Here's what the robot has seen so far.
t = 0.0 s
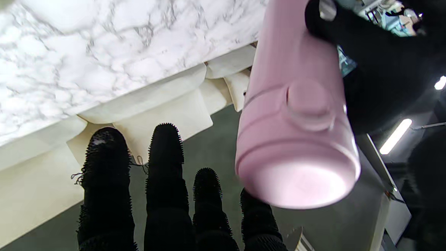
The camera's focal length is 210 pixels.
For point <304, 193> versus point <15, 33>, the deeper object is point <15, 33>.
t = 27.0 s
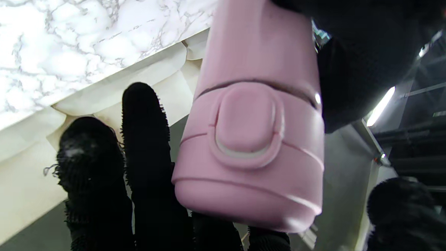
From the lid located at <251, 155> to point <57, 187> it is 56.8 cm.
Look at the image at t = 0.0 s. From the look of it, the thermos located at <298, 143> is 8.9 cm from the camera.
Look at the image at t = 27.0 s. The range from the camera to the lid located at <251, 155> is 7.9 cm.
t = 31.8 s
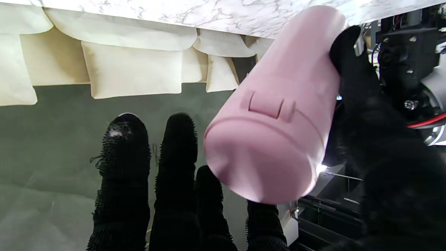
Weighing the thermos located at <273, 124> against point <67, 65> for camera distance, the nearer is the thermos located at <273, 124>.
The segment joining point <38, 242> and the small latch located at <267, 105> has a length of 62.2 cm.
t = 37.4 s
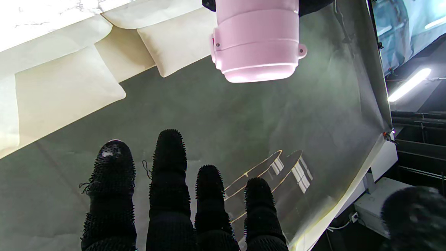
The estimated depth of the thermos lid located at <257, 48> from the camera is 15.6 cm.
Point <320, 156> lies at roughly 97.7 cm from the camera.
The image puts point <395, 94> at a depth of 322.3 cm.
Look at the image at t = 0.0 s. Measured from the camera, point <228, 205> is 71.7 cm away.
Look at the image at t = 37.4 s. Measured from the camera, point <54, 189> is 46.9 cm away.
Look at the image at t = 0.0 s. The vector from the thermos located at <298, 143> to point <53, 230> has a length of 58.7 cm.
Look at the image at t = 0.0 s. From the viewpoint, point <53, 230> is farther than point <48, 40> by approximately 23.2 cm.
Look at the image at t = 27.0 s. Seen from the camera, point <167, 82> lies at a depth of 70.2 cm.
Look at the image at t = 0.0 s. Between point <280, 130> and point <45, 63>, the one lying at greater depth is point <45, 63>.
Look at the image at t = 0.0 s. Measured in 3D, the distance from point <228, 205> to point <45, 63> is 63.8 cm.
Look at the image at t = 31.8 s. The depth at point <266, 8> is 51.1 cm.
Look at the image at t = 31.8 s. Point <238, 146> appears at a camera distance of 9.1 cm.
